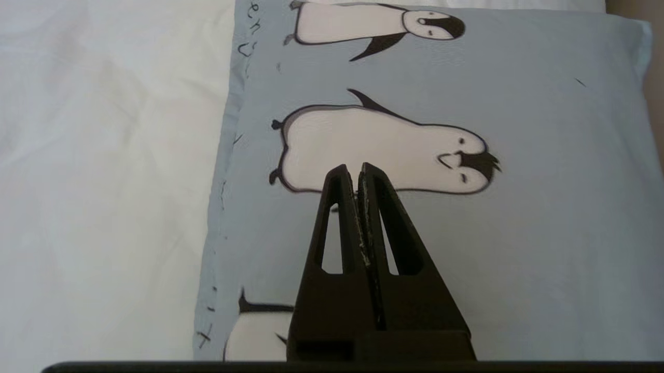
Q: quick check: point (x=119, y=121) or point (x=173, y=263) closer to cam?
A: Point (x=173, y=263)
Q: How far away from the viewer does point (x=149, y=120) sit?
A: 35.4 centimetres
Q: Which sits closer to the camera, point (x=137, y=60) or point (x=116, y=350), in this frame?
A: Point (x=116, y=350)
Q: Say whether point (x=140, y=273) is located less than 40 centimetres from the camera that shot this.
A: Yes
Q: How far into the scene is point (x=47, y=160), counting from the camera?
A: 32.3 centimetres
